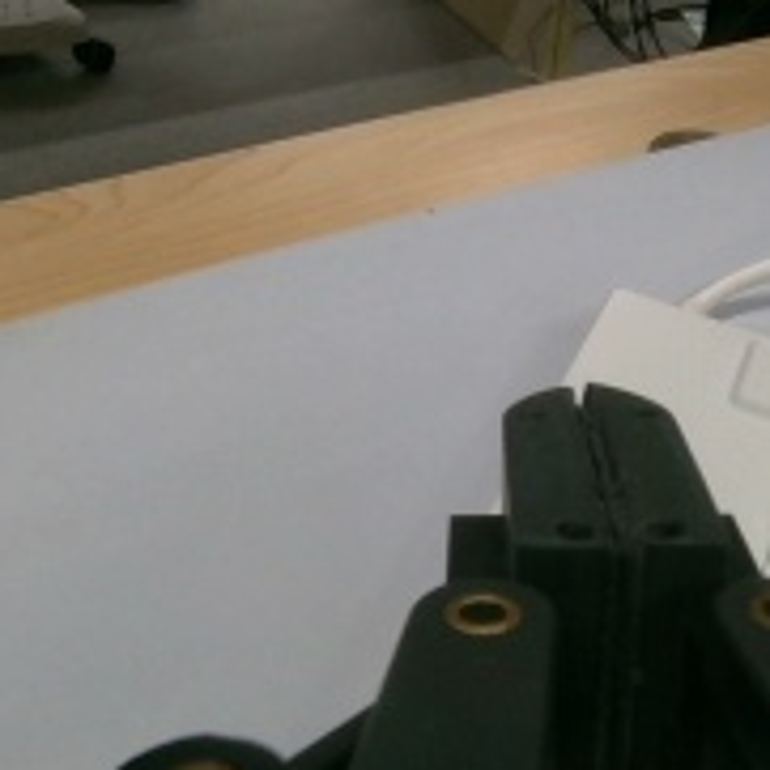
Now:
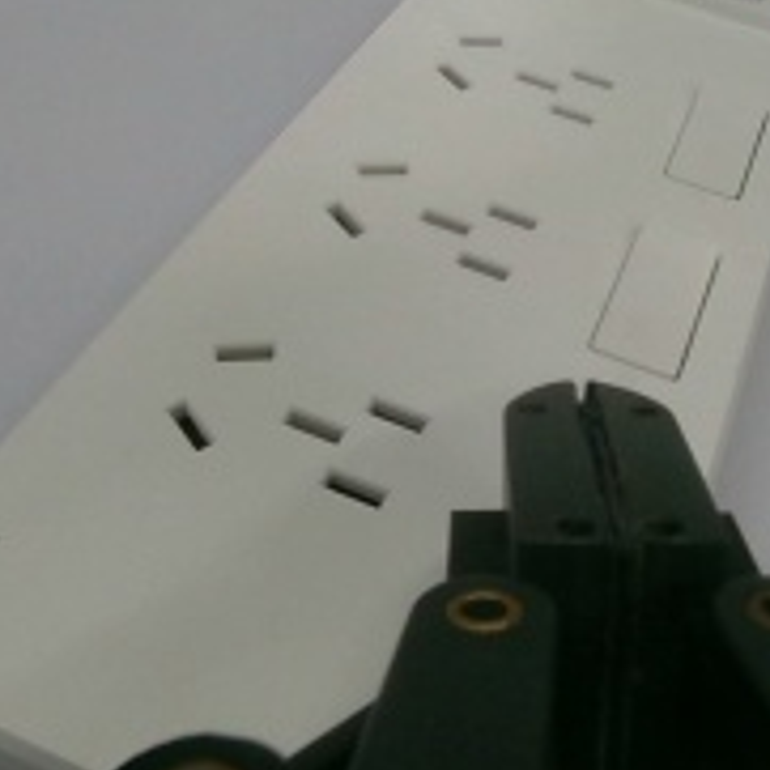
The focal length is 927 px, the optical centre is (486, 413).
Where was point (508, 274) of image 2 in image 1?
hidden
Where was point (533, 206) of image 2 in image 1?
hidden
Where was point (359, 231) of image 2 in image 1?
hidden
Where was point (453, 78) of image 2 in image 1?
hidden
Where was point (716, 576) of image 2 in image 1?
on the gripper
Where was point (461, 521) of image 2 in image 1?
on the gripper
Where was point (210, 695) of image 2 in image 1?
out of view
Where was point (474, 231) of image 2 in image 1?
hidden
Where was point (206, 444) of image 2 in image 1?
out of view
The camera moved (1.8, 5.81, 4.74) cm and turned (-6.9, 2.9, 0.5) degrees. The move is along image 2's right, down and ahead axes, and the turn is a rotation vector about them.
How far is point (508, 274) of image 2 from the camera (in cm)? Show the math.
Same point in image 1: hidden, so can't triangulate
Depth by eye ≈ 14.3 cm
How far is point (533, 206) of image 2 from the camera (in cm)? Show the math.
Same point in image 1: hidden, so can't triangulate
Depth by eye ≈ 15.2 cm
